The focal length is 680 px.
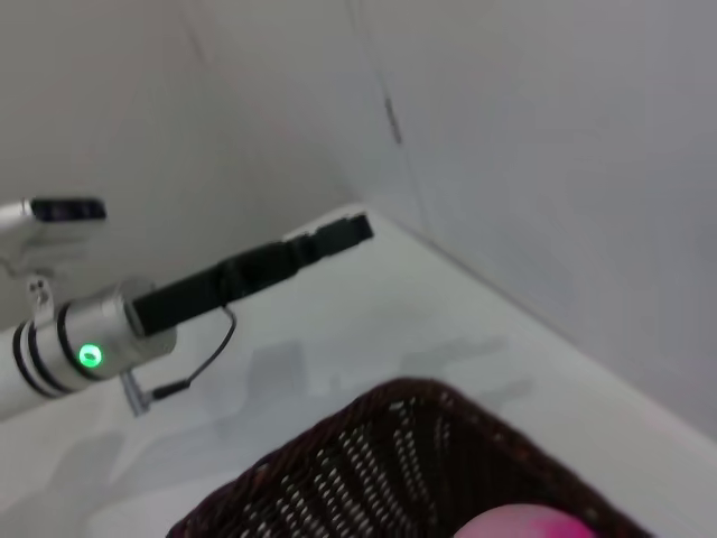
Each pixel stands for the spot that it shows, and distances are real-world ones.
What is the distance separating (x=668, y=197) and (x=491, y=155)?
0.167 meters

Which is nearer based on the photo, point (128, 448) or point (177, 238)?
point (128, 448)

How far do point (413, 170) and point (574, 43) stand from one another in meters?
0.295

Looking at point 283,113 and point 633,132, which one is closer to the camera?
point 633,132

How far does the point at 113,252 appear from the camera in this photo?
3.408 feet

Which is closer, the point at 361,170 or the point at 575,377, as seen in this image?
the point at 575,377

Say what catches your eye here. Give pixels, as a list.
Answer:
- pink fruit (524,522)

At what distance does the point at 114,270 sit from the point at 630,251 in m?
0.839

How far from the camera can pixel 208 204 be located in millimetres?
1087

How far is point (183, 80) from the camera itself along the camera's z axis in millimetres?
999

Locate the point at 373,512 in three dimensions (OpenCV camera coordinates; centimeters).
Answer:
(0.5, 14.8, 41.6)

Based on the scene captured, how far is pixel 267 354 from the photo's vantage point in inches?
26.51

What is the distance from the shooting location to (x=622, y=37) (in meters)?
0.332

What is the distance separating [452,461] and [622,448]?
0.431 ft

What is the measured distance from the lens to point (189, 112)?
102.0cm

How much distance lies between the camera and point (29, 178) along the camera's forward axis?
947 millimetres

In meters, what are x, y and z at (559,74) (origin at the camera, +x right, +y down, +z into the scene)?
(0.110, -0.111, 0.388)

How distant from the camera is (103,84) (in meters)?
0.947
